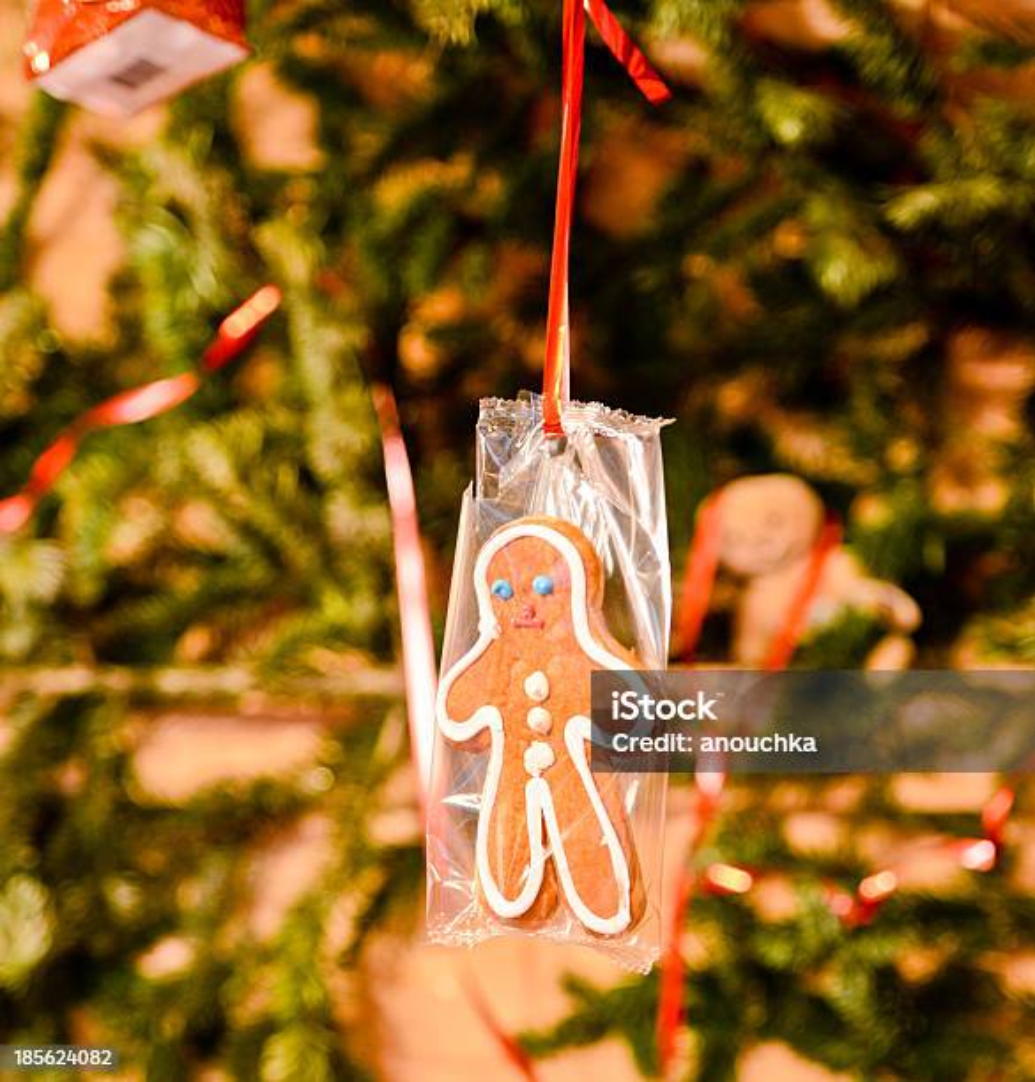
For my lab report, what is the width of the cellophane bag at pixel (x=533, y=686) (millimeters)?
approx. 65 mm
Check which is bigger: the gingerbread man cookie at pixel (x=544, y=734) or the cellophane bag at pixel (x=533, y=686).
the cellophane bag
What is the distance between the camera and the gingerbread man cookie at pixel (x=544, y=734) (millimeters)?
approx. 532 mm
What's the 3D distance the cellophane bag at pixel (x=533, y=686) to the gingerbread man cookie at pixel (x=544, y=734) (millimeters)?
approx. 15 mm
